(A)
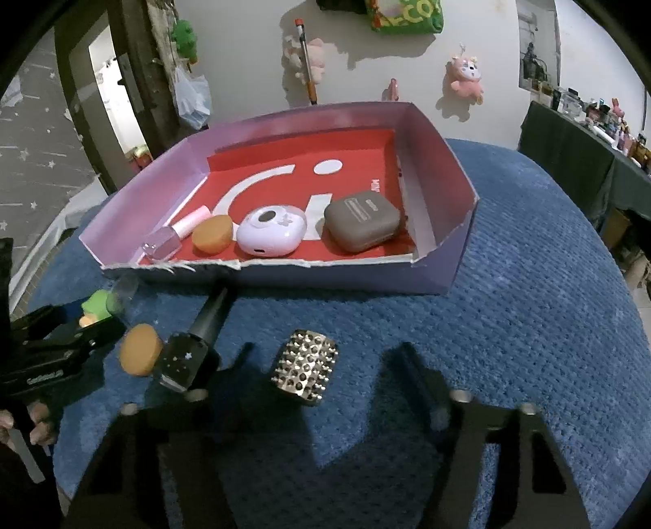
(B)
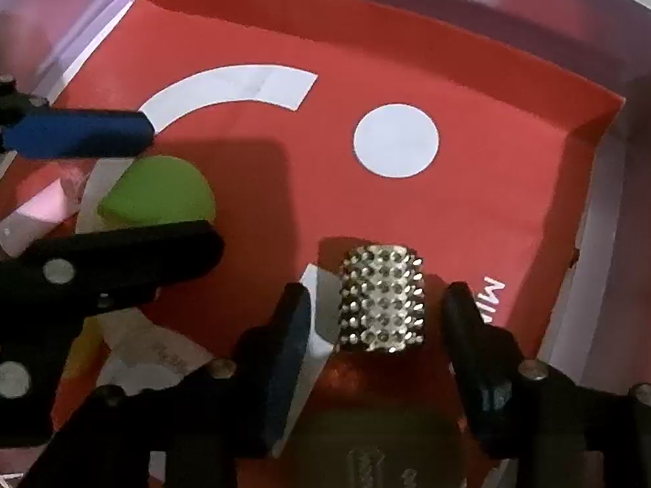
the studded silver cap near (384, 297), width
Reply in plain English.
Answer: The width across the studded silver cap near (384, 297) works out to 2.4cm.
